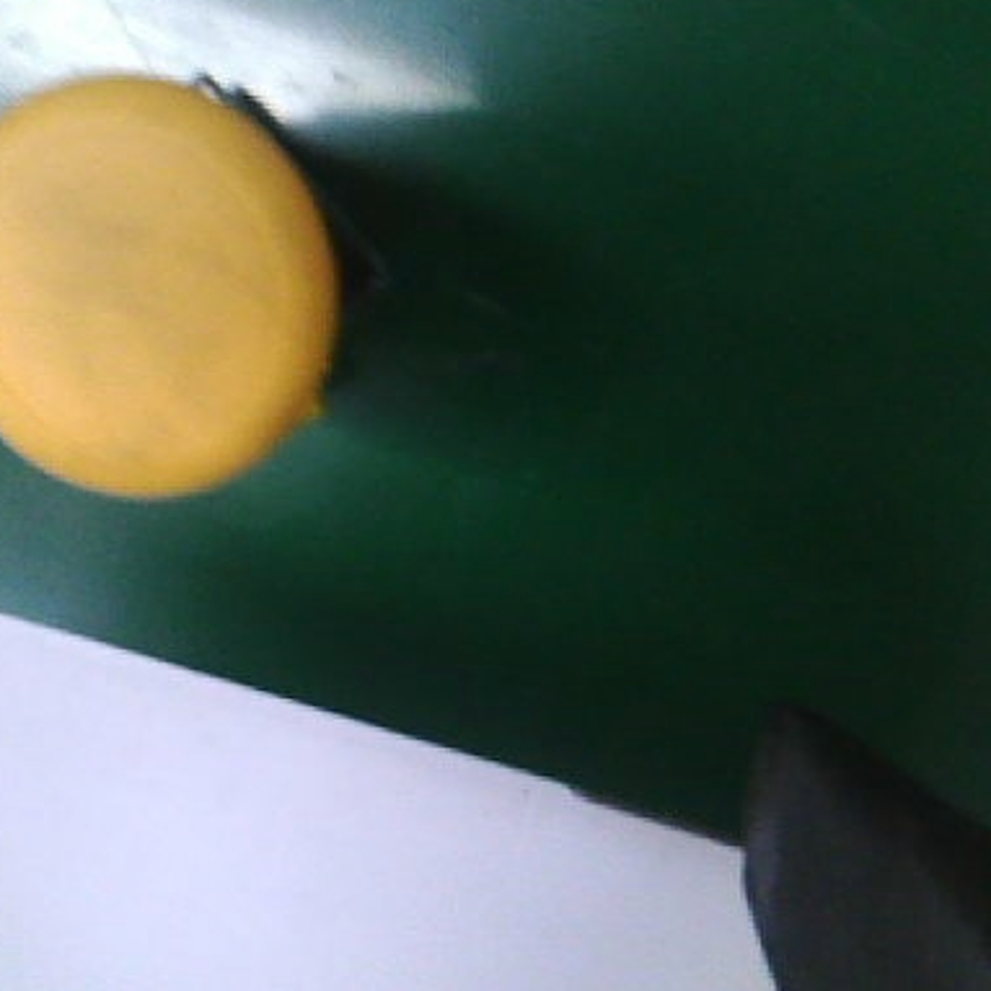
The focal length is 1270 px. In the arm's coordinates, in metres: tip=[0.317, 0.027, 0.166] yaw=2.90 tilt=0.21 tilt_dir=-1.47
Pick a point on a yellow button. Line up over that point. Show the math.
Yellow button: pixel (135, 285)
Spot straight below the gripper: (389, 587)
Gap right in the picture ≈ -0.019 m
Gap up in the picture ≈ 0.049 m
Picture right, in the arm's axes = (cos(yaw), sin(yaw)) = (cos(2.90), sin(2.90)) = (-0.971, 0.239)
Picture up, in the arm's axes = (-sin(yaw), cos(yaw)) = (-0.239, -0.971)
Move = gap right · picture right + gap up · picture up = -0.019 · (-0.971, 0.239) + 0.049 · (-0.239, -0.971) = (0.007, -0.052) m
Goal = tip + move = (0.317, 0.027) + (0.007, -0.052) = (0.324, -0.025) m
Distance to move = √(0.007² + (-0.052)²) = 0.052 m
Lined up before moving (within 0.02 m)? 0.052 ≥ 0.02, so no
